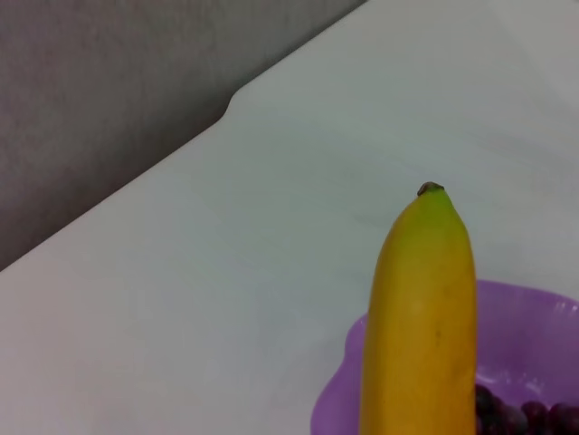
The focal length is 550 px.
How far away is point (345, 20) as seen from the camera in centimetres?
75.9

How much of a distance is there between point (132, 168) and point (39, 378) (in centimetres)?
28.5

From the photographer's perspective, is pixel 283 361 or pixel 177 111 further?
pixel 177 111

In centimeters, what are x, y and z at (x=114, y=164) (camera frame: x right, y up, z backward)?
(-19.5, 6.4, -63.9)

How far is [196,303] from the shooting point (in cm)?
47.4

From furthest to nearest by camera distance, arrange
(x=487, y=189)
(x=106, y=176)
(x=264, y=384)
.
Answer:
1. (x=106, y=176)
2. (x=487, y=189)
3. (x=264, y=384)

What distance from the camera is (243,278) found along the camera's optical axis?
0.484m

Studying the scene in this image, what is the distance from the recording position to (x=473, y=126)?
571mm

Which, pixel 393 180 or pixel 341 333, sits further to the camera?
pixel 393 180

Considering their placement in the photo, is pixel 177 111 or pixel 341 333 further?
pixel 177 111

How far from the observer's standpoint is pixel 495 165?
52.9cm

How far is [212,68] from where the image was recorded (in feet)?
2.208

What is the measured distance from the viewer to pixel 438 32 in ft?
2.297

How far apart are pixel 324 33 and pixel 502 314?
19.41 inches

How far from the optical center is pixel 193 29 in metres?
0.628

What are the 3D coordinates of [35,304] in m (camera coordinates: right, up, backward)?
(-0.222, -0.076, -0.499)

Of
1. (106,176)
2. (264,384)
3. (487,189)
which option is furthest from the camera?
(106,176)

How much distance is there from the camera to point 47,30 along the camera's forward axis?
51.1 cm

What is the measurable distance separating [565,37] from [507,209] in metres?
0.293

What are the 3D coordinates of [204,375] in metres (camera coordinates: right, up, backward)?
(-0.061, -0.120, -0.426)

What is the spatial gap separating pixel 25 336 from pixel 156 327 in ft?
0.379

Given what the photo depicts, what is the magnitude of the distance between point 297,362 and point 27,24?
1.240 feet

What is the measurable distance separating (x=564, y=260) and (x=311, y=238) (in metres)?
0.208
